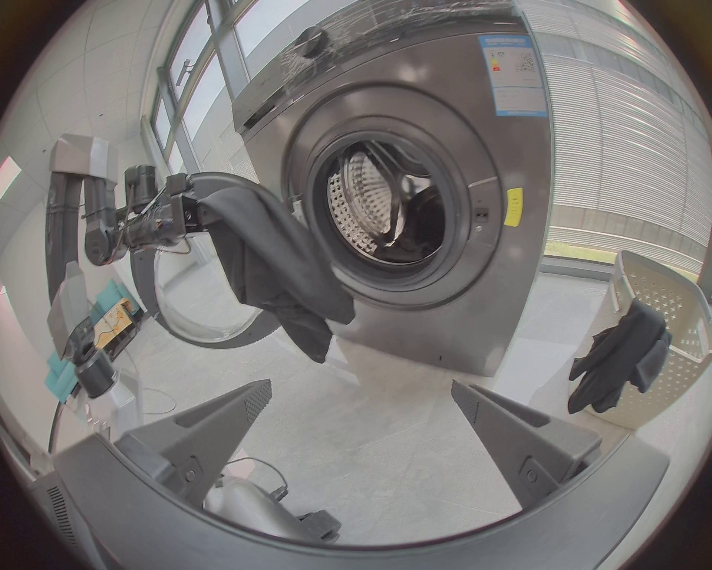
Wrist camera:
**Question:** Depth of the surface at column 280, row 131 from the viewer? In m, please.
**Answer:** 0.308 m

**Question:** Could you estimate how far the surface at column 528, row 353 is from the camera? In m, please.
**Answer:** 0.463 m

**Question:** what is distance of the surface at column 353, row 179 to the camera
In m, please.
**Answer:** 0.618 m

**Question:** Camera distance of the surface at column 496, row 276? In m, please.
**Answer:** 0.280 m

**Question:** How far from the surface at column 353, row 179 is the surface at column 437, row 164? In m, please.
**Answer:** 0.450 m

